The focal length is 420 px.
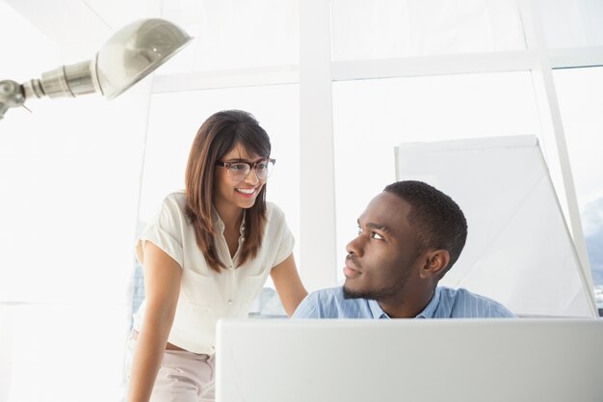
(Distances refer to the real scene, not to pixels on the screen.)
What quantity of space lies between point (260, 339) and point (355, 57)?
2.39 m

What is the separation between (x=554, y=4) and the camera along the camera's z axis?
7.79 ft

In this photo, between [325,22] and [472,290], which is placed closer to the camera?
[472,290]

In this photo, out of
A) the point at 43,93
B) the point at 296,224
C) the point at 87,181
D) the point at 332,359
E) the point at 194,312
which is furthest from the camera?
the point at 296,224

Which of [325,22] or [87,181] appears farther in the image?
[325,22]

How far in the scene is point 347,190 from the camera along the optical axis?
7.53 feet

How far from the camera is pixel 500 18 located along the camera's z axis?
2.45 meters

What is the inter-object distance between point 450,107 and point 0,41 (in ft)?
6.81

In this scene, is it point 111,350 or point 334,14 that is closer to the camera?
point 111,350

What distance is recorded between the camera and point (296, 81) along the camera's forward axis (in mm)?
2506

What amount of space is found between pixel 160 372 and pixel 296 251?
1.19m

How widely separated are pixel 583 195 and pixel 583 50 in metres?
0.80

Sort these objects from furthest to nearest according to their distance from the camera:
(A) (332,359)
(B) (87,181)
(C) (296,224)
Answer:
(C) (296,224) → (B) (87,181) → (A) (332,359)

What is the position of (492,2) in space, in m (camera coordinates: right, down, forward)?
(1.12, -1.16, 2.45)

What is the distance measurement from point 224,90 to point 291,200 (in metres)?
0.84

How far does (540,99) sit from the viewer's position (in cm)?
228

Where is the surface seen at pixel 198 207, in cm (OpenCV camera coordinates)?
(-29, 2, 116)

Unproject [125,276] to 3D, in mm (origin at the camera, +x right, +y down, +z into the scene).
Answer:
(-932, 398, 2213)

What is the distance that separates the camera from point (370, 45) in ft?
8.18

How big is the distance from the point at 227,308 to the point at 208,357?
0.16 metres

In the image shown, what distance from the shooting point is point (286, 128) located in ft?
8.05

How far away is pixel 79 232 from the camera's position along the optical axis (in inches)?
72.8

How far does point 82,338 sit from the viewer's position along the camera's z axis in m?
1.87
